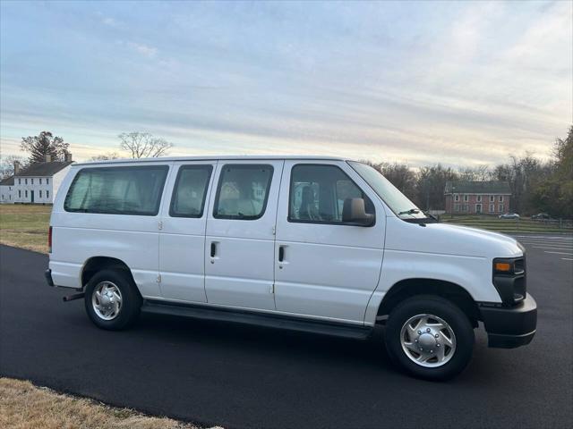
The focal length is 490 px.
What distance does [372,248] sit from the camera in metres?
4.87

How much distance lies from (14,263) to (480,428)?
39.0 feet

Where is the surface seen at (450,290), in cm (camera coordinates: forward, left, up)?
(480, -161, -75)

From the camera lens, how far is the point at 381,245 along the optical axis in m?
4.83

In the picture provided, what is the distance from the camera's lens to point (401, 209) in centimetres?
517

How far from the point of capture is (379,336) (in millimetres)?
6305

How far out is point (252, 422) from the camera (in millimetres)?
3764

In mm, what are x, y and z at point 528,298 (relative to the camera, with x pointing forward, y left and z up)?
(4926, -2443, -854)

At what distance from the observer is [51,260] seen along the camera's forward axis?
21.5 ft

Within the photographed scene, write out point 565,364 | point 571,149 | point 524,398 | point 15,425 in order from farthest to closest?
point 571,149, point 565,364, point 524,398, point 15,425

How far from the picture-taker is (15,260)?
41.8ft

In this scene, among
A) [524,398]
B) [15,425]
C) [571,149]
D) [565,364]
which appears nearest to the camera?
[15,425]

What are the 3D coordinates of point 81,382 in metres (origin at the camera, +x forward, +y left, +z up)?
(4.47, 1.88, -1.54)

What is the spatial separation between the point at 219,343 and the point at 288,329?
1.09 metres

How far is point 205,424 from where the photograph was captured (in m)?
3.69

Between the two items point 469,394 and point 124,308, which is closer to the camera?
point 469,394

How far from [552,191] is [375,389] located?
194ft

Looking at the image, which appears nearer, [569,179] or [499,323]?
[499,323]

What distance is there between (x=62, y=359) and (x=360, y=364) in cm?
313

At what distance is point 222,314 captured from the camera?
562 cm

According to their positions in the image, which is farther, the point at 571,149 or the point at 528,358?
the point at 571,149

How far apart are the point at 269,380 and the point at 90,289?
294 cm

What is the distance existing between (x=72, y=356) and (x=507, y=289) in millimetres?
4453
